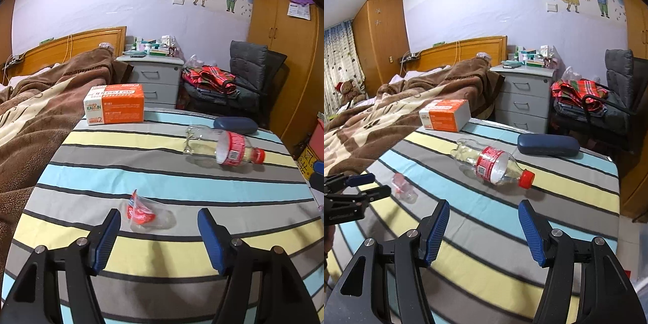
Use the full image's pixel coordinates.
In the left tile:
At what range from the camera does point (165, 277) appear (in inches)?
5.13

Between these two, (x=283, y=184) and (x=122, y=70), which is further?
(x=122, y=70)

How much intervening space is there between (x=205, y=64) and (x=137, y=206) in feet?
4.66

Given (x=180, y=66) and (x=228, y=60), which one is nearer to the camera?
(x=180, y=66)

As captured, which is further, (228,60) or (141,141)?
(228,60)

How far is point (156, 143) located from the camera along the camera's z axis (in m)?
0.29

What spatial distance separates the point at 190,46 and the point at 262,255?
1.45 m

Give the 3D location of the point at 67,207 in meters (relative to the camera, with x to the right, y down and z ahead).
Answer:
(-0.127, 0.059, 0.172)

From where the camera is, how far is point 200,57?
1103 millimetres

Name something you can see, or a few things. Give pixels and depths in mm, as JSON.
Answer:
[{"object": "orange box", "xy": [114, 105], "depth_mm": 289}, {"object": "small crumpled wrapper", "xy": [146, 214], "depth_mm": 165}]

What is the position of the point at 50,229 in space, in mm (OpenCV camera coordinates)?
(-142, 84, 144)

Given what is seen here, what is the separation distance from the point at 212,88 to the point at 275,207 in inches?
26.37

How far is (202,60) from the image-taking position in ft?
3.68

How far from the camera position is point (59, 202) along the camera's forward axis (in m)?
0.17

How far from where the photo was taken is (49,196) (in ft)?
0.58

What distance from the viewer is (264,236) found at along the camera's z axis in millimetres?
169

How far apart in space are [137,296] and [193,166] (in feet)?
0.69

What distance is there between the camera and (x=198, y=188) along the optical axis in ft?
0.73
